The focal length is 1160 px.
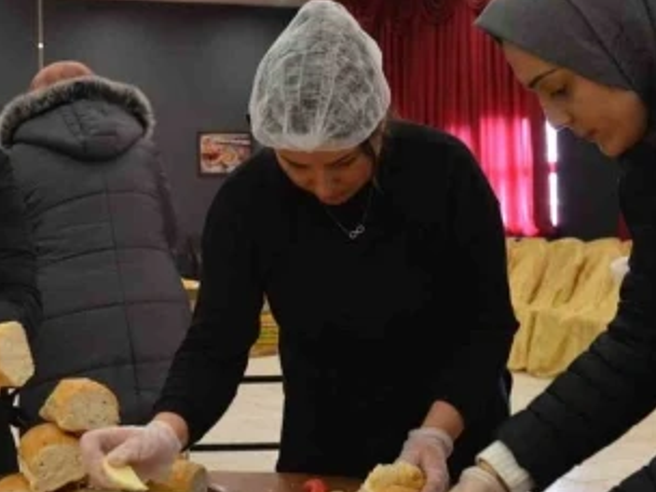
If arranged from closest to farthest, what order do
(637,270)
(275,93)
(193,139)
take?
(637,270), (275,93), (193,139)

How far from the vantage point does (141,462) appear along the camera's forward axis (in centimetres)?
200

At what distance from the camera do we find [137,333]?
350 centimetres

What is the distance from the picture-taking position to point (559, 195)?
462 inches

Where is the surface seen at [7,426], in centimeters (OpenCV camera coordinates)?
(-73, 41, 257)

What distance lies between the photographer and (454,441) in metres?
2.25

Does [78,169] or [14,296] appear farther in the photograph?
[78,169]

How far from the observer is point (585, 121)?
4.85 feet

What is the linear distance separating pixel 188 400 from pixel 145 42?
1284 cm

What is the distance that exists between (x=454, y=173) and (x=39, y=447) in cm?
96

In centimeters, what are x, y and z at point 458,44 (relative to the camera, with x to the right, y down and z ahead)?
(137, -213, 1260)

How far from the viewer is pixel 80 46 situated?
46.7 feet

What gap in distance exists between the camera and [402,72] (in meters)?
13.6

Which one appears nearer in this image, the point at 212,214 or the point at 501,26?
the point at 501,26

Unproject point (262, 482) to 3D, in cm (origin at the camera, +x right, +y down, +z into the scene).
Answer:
(-13, 46, 224)

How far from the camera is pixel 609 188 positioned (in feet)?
36.0

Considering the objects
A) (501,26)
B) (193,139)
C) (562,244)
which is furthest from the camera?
(193,139)

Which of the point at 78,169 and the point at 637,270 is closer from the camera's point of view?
the point at 637,270

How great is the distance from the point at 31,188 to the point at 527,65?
2.38 meters

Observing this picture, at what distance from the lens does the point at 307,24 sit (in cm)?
222

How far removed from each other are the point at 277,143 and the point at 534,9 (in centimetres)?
81

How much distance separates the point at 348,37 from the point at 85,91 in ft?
5.67

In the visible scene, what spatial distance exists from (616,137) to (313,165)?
30.5 inches
